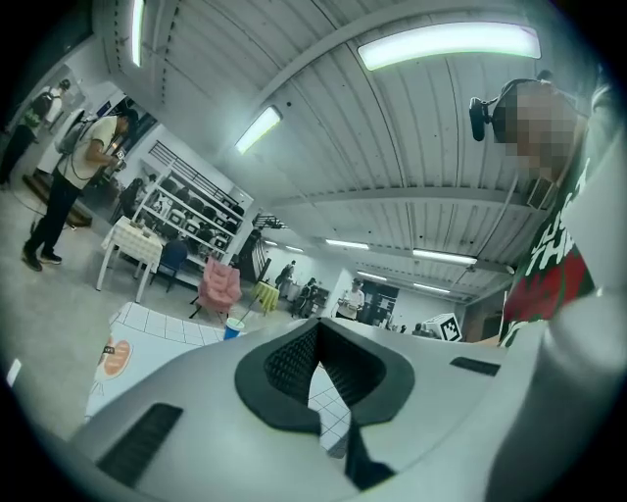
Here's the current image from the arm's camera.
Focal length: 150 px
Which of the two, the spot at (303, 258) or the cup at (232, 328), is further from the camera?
Looks like the spot at (303, 258).
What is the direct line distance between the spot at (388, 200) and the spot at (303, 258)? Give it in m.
That's roughly 3.84m.
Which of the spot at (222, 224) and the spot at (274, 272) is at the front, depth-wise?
The spot at (222, 224), it seems.
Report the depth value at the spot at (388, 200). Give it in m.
Roughly 2.05m from the viewpoint.
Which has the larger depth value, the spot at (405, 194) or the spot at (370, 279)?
The spot at (370, 279) is farther.
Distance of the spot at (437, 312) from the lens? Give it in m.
4.35m from the camera.
